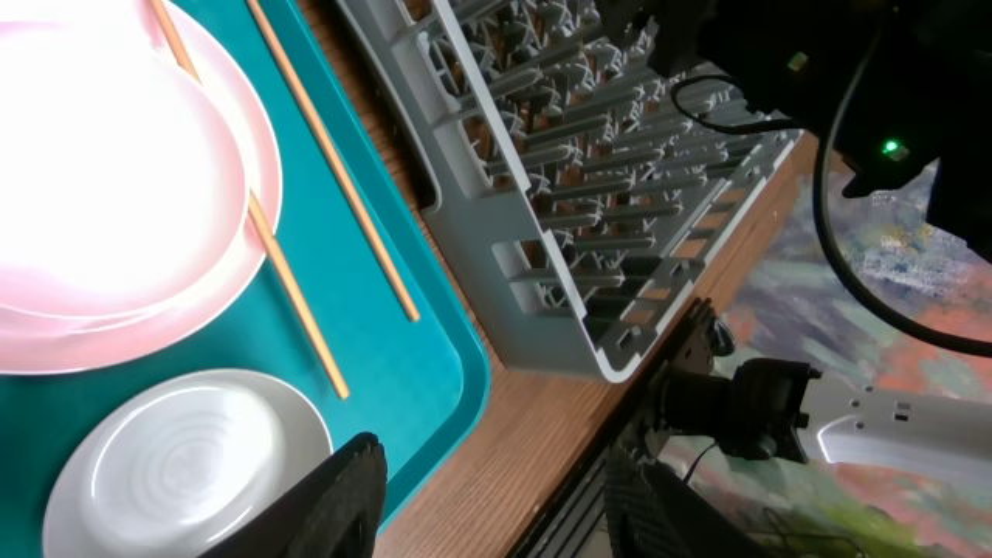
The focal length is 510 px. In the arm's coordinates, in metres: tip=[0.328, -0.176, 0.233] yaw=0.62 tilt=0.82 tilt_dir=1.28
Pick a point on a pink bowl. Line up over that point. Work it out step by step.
Pink bowl: pixel (126, 192)
Where the gripper would land: (212, 340)
Offset right in the image ≈ -0.041 m
Offset up in the image ≈ 0.076 m
Image right, in the arm's axes = (cos(yaw), sin(yaw)) = (cos(0.62), sin(0.62)) = (0.814, 0.581)
Image up, in the arm's axes = (-sin(yaw), cos(yaw)) = (-0.581, 0.814)
Move = offset right × image right + offset up × image up = -0.041 × (0.814, 0.581) + 0.076 × (-0.581, 0.814) = (-0.078, 0.038) m
Target = tip + move = (0.328, -0.176) + (-0.078, 0.038) = (0.250, -0.138) m
Length of the move = √((-0.078)² + 0.038²) = 0.087 m
Lined up before moving (within 0.02 m)? 0.087 ≥ 0.02, so no
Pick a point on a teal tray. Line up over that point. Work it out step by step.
Teal tray: pixel (414, 365)
Where the gripper would land: (212, 340)
Offset right in the image ≈ 0.130 m
Offset up in the image ≈ -0.026 m
Image right, in the arm's axes = (cos(yaw), sin(yaw)) = (cos(0.62), sin(0.62)) = (0.814, 0.581)
Image up, in the arm's axes = (-sin(yaw), cos(yaw)) = (-0.581, 0.814)
Move = offset right × image right + offset up × image up = 0.130 × (0.814, 0.581) + (-0.026) × (-0.581, 0.814) = (0.121, 0.054) m
Target = tip + move = (0.328, -0.176) + (0.121, 0.054) = (0.449, -0.122) m
Length of the move = √(0.121² + 0.054²) = 0.133 m
Lined up before moving (within 0.02 m)? 0.133 ≥ 0.02, so no
